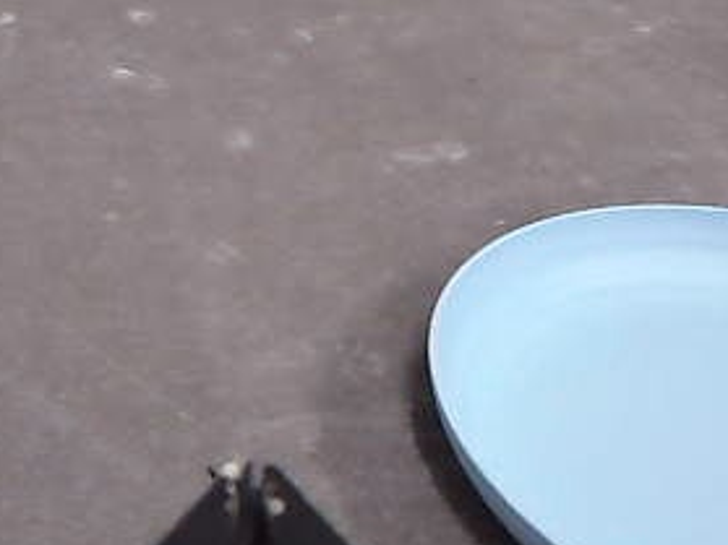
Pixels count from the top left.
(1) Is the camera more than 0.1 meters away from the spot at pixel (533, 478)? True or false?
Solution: true
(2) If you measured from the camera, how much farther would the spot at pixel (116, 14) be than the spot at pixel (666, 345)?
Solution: about 0.199 meters
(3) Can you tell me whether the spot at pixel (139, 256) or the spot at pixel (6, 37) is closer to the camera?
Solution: the spot at pixel (139, 256)
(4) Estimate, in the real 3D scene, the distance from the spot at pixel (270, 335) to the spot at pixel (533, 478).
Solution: about 0.093 meters
